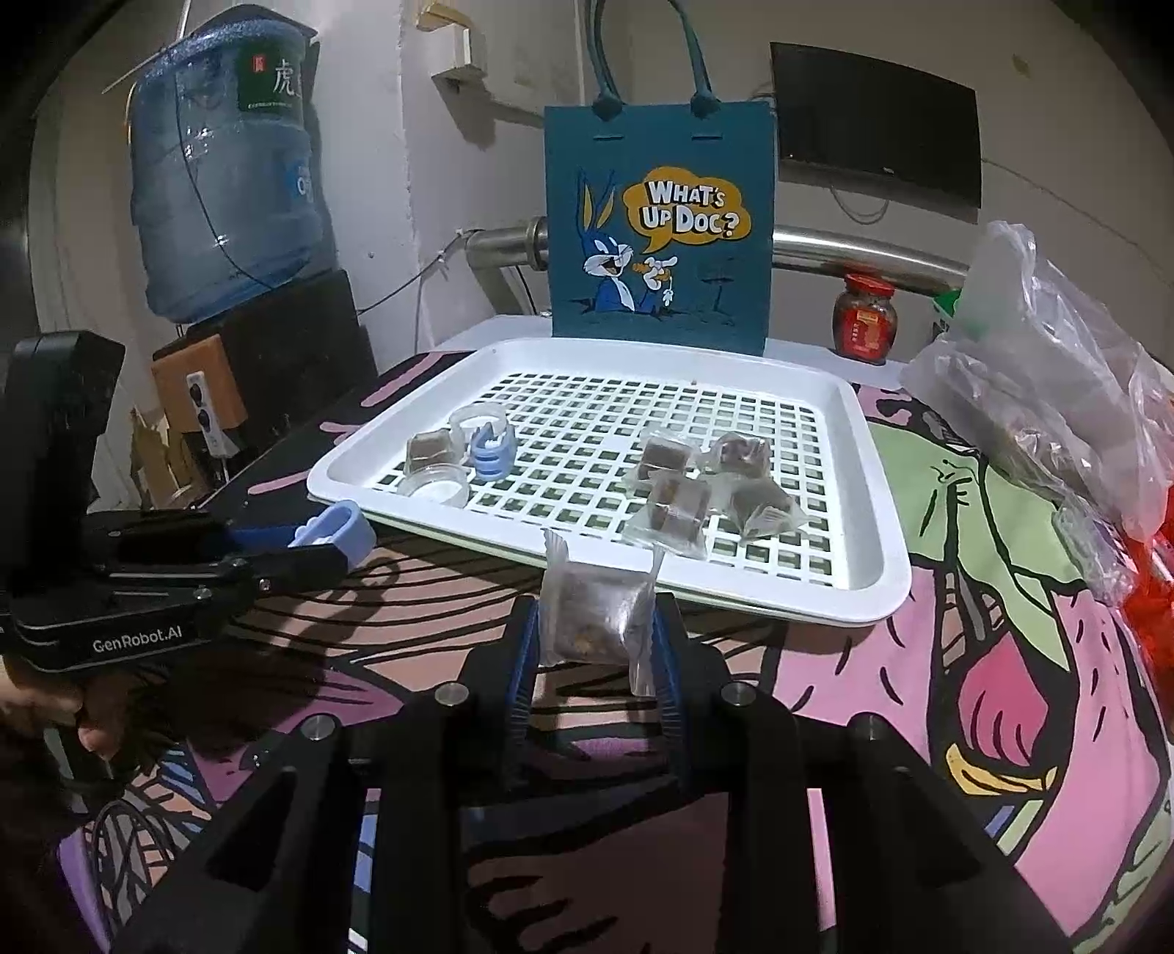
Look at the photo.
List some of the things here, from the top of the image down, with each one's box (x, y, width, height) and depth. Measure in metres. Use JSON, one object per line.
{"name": "teal gift bag", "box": [545, 0, 231, 354], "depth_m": 0.433}
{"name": "glass jar", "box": [833, 274, 65, 91], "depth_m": 0.427}
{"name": "white plastic tray", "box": [307, 338, 604, 287], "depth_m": 0.332}
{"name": "clear plastic ring", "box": [396, 465, 74, 43], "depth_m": 0.253}
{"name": "clear plastic bag", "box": [539, 529, 124, 167], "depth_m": 0.125}

